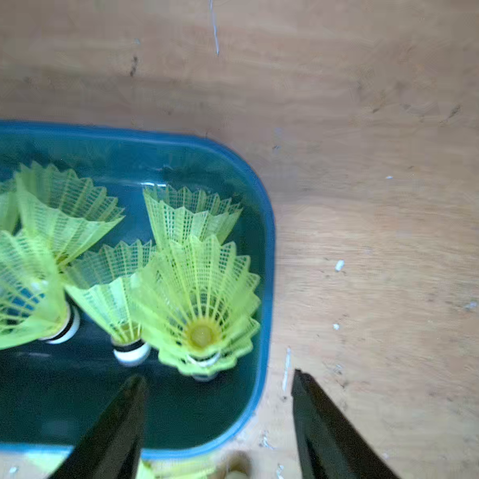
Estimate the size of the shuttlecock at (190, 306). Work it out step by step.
Real size ≈ 6.4 cm
Edge pixels: (138, 310), (259, 301)
Size in pixels = √((259 − 138)² + (310 − 301)²) = 121 px
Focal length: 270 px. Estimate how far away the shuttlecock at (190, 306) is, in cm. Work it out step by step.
Depth = focal length × real size ÷ size in pixels = 270 × 6.4 ÷ 121 = 14.3 cm
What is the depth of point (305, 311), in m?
0.209
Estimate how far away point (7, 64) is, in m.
0.201
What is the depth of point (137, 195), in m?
0.202
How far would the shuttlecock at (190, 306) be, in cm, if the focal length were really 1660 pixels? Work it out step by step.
Depth = focal length × real size ÷ size in pixels = 1660 × 6.4 ÷ 121 = 87.8 cm
